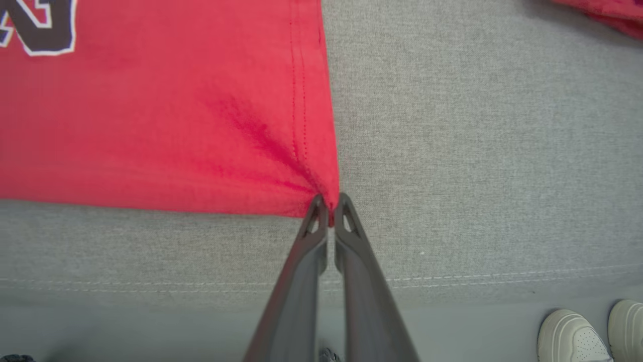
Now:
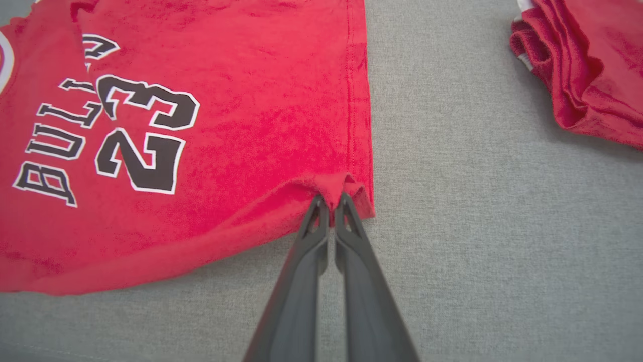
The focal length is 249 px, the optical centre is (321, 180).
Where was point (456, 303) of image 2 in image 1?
[416, 190]
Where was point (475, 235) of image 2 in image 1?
[439, 116]
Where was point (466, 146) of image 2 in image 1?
[433, 17]
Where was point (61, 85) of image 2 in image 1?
out of view
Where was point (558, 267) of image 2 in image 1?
[528, 150]
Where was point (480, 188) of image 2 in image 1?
[448, 64]
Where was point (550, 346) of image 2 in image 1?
[516, 233]
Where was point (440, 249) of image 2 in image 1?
[399, 132]
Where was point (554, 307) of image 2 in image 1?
[522, 193]
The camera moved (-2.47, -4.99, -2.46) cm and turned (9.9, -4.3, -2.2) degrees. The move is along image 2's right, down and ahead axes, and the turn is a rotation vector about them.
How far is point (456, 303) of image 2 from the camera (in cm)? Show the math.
In image 1: (416, 190)
Lens distortion: small
Without the rotation = (416, 190) rotated by (-9.9, 4.3, 2.2) degrees = (439, 239)
Shift in y = 239 - 303 = -64 px
Pixels from centre = 239 - 180 = 59 px
Depth = (focal length · move down - pixels from centre · move ahead) / shift = (249 · (-4.99) - 59 · (-2.46)) / (-64) = (-1242.51 - (-145.14)) / (-64) = -1097.37 / (-64) = 17.1 cm
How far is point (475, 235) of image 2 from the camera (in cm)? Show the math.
In image 1: (439, 116)
Lens distortion: small
Without the rotation = (439, 116) rotated by (-9.9, 4.3, 2.2) degrees = (461, 164)
Shift in y = 164 - 235 = -71 px
Pixels from centre = 164 - 180 = -16 px
Depth = (focal length · move down - pixels from centre · move ahead) / shift = (249 · (-4.99) - (-16) · (-2.46)) / (-71) = (-1242.51 - 39.36) / (-71) = -1281.87 / (-71) = 18.1 cm
